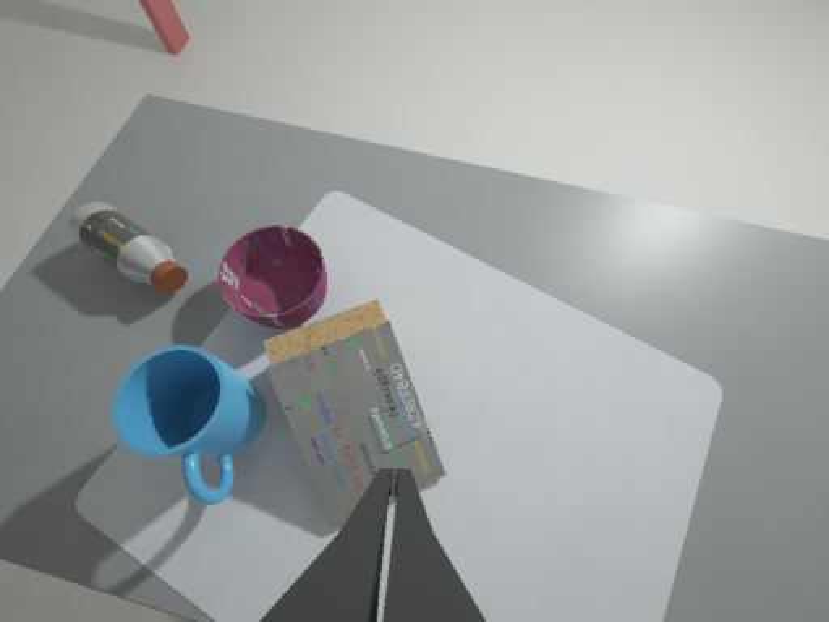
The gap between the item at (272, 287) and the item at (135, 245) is 4.5 cm.
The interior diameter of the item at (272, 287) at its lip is 9.4 cm.
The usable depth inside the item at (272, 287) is 4.0 cm.
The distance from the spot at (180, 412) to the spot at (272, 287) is 14.1 cm.
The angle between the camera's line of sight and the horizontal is 67 deg.
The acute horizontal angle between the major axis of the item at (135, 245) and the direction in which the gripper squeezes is 33 deg.
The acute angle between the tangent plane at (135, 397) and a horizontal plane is 90 deg.
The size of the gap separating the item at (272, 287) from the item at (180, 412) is 4.8 cm.
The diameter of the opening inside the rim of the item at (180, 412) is 6.7 cm.
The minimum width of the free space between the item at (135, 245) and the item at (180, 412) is 10.0 cm.
